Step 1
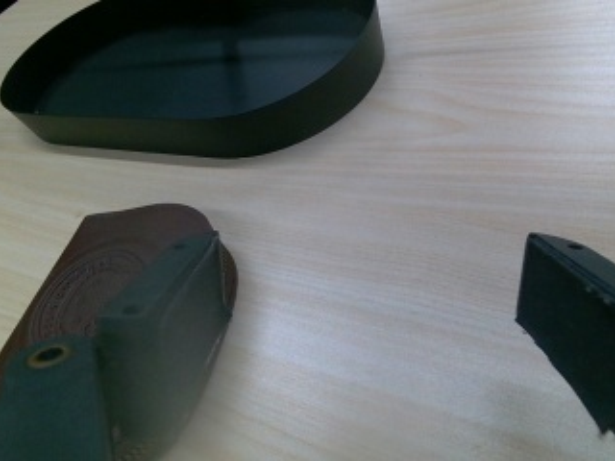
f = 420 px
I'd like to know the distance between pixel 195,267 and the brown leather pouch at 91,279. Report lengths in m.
Approx. 0.115 metres
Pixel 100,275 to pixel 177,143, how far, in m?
Approx. 0.097 metres
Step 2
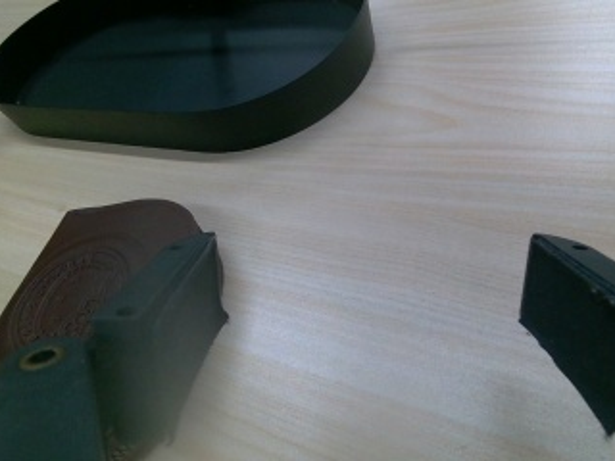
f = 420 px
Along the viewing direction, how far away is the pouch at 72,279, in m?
Approx. 0.172 metres
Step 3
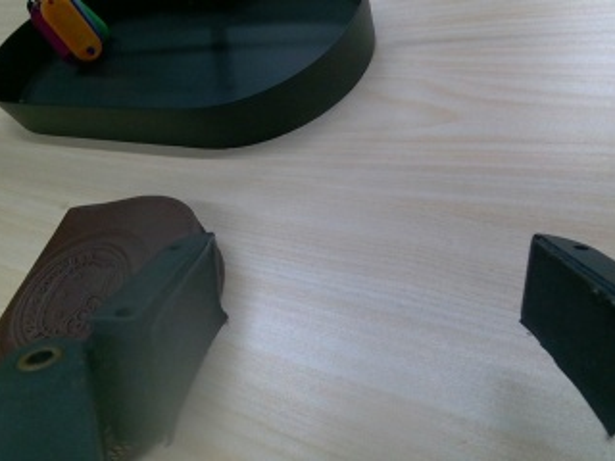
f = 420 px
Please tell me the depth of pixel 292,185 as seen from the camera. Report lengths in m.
Approx. 0.203 metres
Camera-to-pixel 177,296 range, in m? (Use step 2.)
Approx. 0.076 metres
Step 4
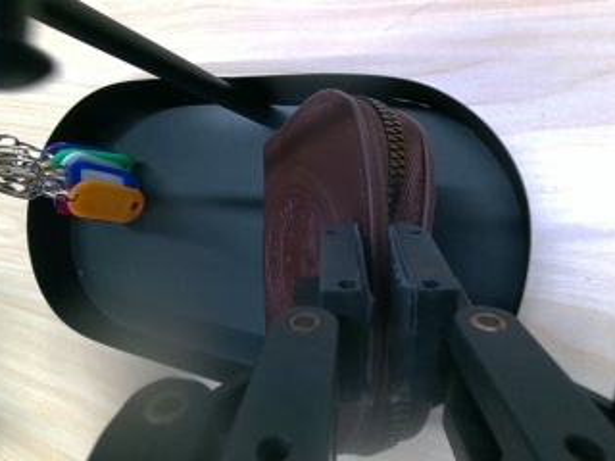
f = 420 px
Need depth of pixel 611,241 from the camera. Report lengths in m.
Approx. 0.163 metres
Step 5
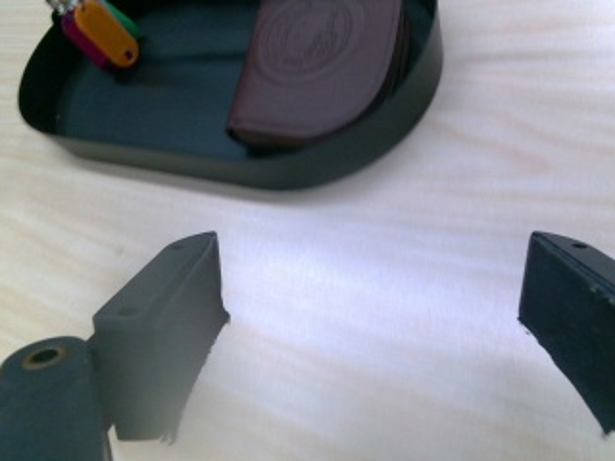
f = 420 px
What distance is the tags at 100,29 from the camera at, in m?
Approx. 0.283 metres
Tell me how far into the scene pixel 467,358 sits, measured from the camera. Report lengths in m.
Approx. 0.151 metres
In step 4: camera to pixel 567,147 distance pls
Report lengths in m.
Approx. 0.172 metres
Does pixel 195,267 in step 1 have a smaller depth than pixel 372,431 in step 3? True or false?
True
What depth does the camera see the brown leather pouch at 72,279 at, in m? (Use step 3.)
Approx. 0.173 metres
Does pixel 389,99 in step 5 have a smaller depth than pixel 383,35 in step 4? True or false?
True
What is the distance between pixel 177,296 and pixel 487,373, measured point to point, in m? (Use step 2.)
Approx. 0.105 metres
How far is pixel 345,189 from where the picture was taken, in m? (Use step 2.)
Approx. 0.194 metres
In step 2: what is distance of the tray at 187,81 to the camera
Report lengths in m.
Approx. 0.284 metres
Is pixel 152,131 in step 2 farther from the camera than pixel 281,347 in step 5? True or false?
True
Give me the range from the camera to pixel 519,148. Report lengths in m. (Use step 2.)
Approx. 0.179 metres
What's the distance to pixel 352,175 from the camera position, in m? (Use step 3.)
Approx. 0.195 metres
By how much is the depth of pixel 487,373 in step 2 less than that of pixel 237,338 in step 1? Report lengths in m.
0.038 metres
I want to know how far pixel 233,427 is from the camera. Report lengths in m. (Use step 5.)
Approx. 0.173 metres
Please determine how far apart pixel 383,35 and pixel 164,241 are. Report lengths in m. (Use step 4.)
Approx. 0.175 metres
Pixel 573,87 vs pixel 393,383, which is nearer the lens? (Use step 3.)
Pixel 393,383
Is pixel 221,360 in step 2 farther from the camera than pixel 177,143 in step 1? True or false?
False
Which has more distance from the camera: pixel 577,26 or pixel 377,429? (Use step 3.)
Pixel 577,26
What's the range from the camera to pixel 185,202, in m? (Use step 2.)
Approx. 0.219 metres
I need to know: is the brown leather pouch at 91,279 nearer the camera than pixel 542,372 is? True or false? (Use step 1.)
False
